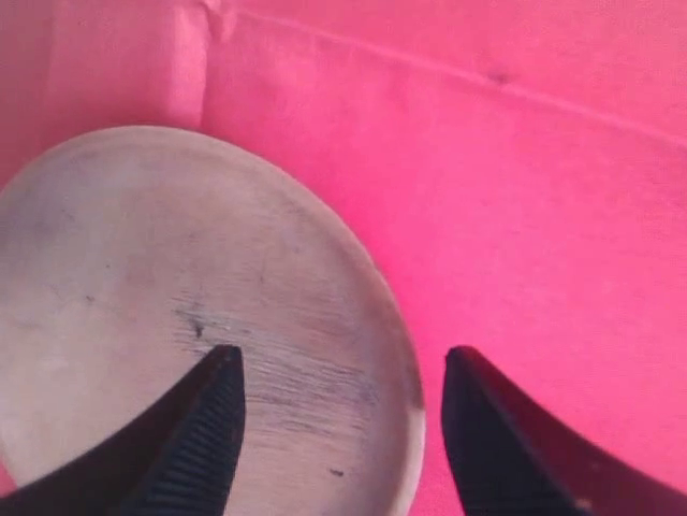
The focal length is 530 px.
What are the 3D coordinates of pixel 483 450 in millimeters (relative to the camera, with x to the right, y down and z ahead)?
(25, 37, 93)

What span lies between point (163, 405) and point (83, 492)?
25 mm

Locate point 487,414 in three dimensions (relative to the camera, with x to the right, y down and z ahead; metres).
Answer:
(0.025, 0.030, 0.090)

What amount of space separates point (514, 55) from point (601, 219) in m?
0.043

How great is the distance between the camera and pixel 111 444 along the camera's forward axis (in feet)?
0.254

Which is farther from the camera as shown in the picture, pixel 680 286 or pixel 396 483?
pixel 396 483

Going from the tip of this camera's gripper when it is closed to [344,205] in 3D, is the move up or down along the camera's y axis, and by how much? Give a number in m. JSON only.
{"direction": "up", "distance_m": 0.042}

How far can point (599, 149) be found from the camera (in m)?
0.122

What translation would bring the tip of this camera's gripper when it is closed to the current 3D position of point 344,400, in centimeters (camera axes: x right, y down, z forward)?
(-0.1, 1.1, 2.6)

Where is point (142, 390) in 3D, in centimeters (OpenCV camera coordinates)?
(-6.1, 4.7, 16.4)

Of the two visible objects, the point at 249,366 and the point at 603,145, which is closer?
the point at 603,145

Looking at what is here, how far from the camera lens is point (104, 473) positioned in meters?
0.069

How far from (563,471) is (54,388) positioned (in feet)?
0.522

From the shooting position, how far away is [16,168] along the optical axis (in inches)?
6.50

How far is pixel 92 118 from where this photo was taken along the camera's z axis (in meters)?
0.154

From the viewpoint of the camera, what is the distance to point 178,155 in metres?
0.144

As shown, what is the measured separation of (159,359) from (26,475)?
0.229ft

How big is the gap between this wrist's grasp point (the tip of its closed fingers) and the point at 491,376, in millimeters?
34

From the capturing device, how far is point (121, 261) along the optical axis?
6.19 inches

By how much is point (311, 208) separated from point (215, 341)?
0.051 m

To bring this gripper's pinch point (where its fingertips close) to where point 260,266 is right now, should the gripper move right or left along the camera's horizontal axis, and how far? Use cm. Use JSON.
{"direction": "left", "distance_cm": 2.4}

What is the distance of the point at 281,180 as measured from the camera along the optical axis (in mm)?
138

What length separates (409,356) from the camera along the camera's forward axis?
0.138m

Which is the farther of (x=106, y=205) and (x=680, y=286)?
(x=106, y=205)

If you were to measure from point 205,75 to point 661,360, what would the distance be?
135 millimetres
